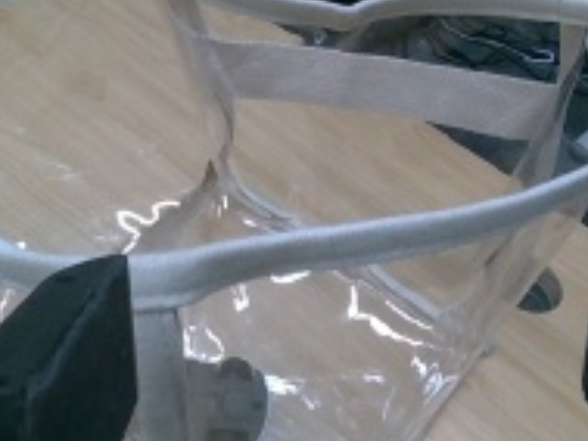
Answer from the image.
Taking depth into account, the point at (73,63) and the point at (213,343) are 10.1 in apart.
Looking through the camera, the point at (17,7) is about 21.0 in away.
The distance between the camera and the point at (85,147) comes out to 17.3 in.
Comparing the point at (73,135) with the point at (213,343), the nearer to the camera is the point at (213,343).
